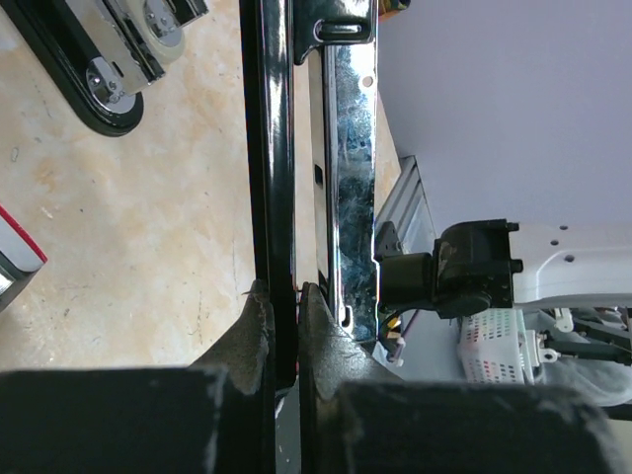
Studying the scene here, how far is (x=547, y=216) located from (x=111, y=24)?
2.349ft

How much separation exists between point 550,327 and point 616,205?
31.74 inches

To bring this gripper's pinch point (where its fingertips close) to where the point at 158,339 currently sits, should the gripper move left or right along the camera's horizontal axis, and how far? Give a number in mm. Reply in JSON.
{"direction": "left", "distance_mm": 77}

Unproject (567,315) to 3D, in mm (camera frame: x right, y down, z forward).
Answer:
(733, 230, 1283)

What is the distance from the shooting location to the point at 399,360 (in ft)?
1.769

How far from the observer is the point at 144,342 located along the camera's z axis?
220mm

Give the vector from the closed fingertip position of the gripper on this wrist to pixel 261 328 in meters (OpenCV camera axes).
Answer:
(-0.004, 0.002, -0.051)

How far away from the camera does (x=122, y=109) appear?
21.4cm

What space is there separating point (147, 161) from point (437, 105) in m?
0.555

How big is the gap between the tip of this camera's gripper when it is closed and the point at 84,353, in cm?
11.2

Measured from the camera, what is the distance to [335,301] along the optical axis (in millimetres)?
135

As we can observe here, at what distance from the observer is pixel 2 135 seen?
16.9 centimetres

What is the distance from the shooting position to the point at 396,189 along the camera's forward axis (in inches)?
25.14

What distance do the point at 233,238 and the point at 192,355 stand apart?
8.5cm

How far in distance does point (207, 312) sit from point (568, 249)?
1.049 feet

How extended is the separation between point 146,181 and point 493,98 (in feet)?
1.897

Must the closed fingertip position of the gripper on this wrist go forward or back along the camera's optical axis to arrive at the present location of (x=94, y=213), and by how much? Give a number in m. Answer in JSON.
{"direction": "forward", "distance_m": 0.054}

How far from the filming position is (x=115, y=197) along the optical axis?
214mm

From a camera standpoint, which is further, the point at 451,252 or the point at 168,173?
the point at 451,252

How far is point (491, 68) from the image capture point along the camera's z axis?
24.91 inches

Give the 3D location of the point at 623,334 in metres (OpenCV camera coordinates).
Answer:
(0.899, 0.285, 1.293)

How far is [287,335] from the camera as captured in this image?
96mm

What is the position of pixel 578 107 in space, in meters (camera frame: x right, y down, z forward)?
(0.371, -0.184, 0.623)

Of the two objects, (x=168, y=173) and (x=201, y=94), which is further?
(x=201, y=94)

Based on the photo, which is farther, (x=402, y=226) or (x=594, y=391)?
(x=594, y=391)

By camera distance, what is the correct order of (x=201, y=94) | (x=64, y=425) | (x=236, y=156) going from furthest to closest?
(x=236, y=156)
(x=201, y=94)
(x=64, y=425)

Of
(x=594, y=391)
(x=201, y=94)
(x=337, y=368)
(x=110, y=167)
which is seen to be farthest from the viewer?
(x=594, y=391)
